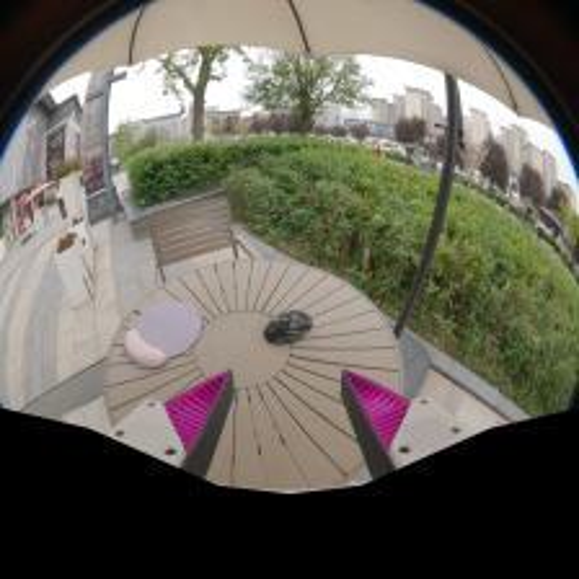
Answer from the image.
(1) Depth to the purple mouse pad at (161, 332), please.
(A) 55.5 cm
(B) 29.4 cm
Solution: A
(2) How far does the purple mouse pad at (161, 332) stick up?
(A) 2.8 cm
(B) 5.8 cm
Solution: A
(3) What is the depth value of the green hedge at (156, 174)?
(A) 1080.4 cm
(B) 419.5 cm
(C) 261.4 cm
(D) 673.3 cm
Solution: C
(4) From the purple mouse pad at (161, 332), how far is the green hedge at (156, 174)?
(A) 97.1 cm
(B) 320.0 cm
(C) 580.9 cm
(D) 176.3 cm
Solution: B
